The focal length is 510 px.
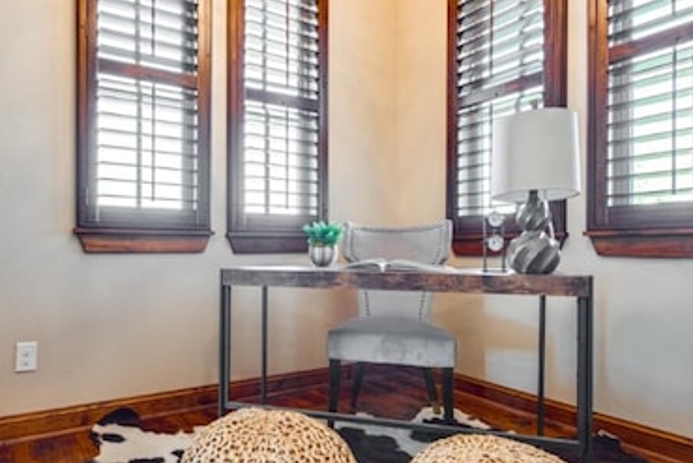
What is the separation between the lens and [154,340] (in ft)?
7.72

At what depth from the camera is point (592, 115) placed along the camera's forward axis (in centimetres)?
240

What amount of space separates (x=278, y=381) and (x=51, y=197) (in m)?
1.51

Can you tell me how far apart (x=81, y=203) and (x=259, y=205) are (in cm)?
94

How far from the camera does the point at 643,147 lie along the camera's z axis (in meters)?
2.27

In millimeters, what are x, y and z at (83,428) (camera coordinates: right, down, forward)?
(-1175, 876, 2083)

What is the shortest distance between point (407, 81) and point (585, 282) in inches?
75.7

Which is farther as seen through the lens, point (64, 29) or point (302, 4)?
point (302, 4)

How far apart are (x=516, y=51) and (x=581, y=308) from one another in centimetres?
147

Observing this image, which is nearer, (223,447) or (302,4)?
(223,447)

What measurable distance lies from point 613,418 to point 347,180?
5.75 feet

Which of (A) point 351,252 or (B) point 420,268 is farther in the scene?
(A) point 351,252

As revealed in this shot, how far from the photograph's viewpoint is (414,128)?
3.20 metres

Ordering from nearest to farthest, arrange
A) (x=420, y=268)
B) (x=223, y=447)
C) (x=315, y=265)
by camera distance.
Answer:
1. (x=223, y=447)
2. (x=420, y=268)
3. (x=315, y=265)

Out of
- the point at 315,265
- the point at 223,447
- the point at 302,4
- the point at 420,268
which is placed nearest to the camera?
the point at 223,447

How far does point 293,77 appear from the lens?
2906 mm

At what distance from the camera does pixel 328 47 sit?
3.03 m

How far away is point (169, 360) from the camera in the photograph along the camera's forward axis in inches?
94.5

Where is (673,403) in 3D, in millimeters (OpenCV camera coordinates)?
(1216, 661, 2146)

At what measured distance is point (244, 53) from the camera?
2.68 m

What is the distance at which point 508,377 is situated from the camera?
8.83 feet

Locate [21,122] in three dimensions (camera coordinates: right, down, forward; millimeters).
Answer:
(-1396, -468, 1995)

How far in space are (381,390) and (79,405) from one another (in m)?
1.58
